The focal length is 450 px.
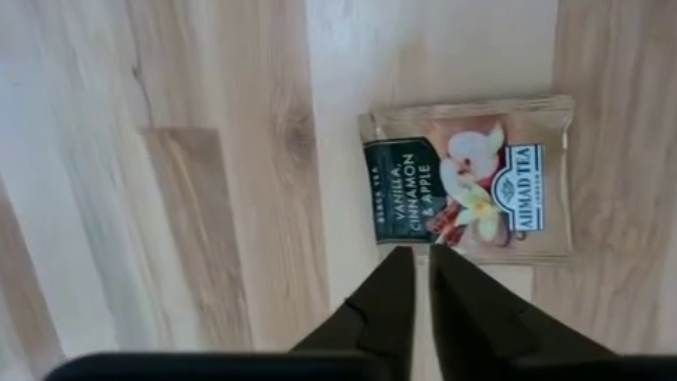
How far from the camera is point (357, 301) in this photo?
7.6cm

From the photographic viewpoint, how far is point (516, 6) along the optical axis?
0.143 m

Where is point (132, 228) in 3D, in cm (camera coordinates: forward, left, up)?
(23.4, 10.1, -1.9)

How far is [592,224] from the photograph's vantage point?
161mm

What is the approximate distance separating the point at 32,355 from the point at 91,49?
21.0 cm

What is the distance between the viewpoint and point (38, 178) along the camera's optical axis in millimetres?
241

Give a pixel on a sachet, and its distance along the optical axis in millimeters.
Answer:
(470, 178), 168 millimeters

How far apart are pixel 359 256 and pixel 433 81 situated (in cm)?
8.2

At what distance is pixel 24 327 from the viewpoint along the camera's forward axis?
293 millimetres

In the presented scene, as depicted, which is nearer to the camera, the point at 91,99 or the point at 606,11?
the point at 606,11

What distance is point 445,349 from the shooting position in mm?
85

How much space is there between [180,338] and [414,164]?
16.7 cm

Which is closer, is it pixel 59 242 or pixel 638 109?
pixel 638 109

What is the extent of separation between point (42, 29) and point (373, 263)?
0.175 m

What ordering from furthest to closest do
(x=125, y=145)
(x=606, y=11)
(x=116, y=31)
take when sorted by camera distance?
(x=125, y=145) → (x=116, y=31) → (x=606, y=11)

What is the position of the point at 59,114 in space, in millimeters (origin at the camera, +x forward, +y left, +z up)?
(221, 129, 35)

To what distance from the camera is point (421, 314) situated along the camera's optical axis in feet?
0.656

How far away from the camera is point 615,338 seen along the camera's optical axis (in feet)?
0.573

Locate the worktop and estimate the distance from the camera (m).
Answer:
(143, 143), 0.212 m
